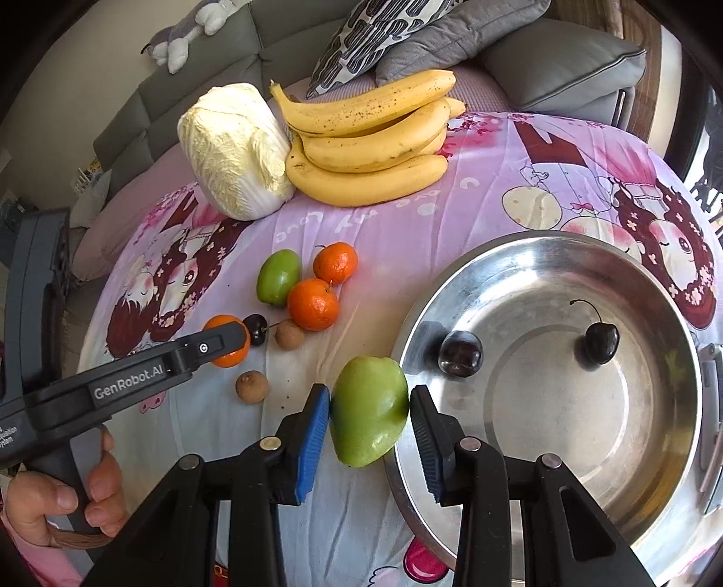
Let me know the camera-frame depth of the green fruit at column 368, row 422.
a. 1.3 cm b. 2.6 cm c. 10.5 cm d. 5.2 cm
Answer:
c. 10.5 cm
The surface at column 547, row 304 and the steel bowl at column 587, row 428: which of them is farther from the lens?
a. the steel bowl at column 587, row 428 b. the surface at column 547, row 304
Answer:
b. the surface at column 547, row 304
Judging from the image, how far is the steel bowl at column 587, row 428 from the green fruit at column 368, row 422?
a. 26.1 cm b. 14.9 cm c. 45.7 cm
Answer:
b. 14.9 cm
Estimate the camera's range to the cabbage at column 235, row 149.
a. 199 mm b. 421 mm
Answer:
a. 199 mm
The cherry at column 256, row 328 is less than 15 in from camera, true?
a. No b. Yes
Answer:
b. Yes
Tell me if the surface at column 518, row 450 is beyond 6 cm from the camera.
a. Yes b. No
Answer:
a. Yes
